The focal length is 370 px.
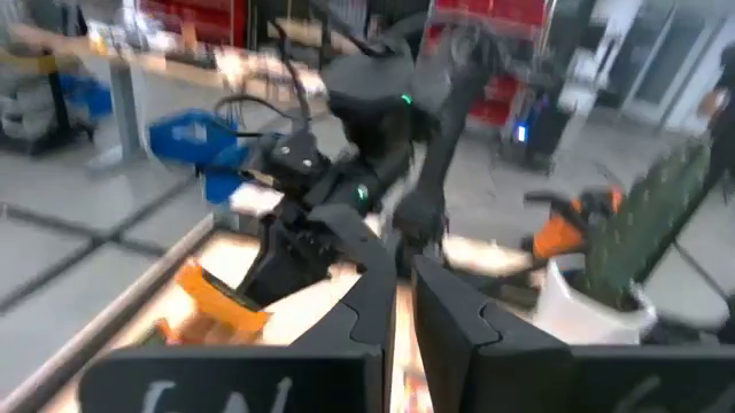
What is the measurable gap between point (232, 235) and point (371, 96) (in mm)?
532

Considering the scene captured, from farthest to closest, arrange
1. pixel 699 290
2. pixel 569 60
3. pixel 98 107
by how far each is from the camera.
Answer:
1. pixel 569 60
2. pixel 98 107
3. pixel 699 290

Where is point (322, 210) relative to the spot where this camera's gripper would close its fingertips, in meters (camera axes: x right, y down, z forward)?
(-0.042, -0.019, 0.133)

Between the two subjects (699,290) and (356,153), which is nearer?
(356,153)

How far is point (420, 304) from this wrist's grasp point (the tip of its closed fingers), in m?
0.02

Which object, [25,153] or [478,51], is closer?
[478,51]

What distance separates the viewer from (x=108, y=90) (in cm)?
296.5

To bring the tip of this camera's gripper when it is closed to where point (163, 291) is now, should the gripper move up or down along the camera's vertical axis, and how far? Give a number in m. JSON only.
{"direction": "down", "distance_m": 0.105}

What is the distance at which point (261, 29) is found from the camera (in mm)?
4385

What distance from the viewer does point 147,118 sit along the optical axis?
293.7 cm

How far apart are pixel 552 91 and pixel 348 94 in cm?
404.9

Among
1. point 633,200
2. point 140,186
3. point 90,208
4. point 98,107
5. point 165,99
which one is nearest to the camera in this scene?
point 633,200

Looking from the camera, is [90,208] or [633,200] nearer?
[633,200]

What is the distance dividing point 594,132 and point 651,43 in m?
1.31

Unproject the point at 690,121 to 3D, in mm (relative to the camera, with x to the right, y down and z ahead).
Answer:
(3943, -1097, 4527)

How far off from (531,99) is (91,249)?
3.92 m

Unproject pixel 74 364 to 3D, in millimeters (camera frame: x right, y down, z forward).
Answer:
(-343, 179, 426)

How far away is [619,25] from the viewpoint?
3.82 meters

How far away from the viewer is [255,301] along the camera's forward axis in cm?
28.1

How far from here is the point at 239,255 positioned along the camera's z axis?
26.20 inches

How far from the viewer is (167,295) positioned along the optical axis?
552 millimetres

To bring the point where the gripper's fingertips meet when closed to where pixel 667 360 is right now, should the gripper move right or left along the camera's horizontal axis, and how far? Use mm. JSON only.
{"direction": "right", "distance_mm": 18}

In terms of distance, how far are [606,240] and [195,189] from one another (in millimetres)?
2453

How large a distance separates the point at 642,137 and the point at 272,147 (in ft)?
20.58

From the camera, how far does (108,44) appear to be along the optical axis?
78.64 inches

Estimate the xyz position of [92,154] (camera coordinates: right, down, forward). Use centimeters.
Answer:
(-196.0, -39.3, 259.3)

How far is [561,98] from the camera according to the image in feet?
12.17
